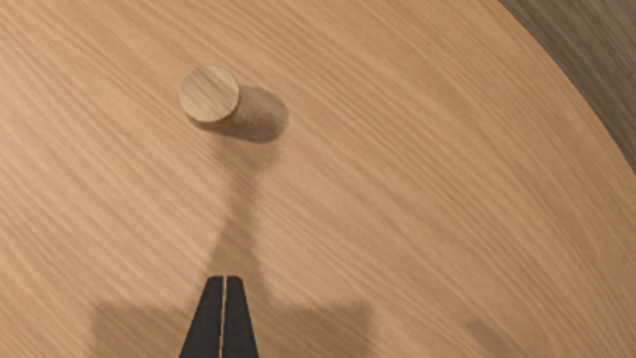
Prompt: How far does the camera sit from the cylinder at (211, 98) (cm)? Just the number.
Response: 19.4

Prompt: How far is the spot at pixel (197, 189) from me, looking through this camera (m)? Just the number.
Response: 0.209

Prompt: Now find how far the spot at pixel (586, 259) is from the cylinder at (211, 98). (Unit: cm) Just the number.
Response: 31.7

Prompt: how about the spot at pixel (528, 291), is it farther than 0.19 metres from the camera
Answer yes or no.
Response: yes

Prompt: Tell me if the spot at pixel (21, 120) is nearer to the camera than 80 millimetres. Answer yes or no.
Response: no

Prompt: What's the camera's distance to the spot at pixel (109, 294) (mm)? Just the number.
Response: 191

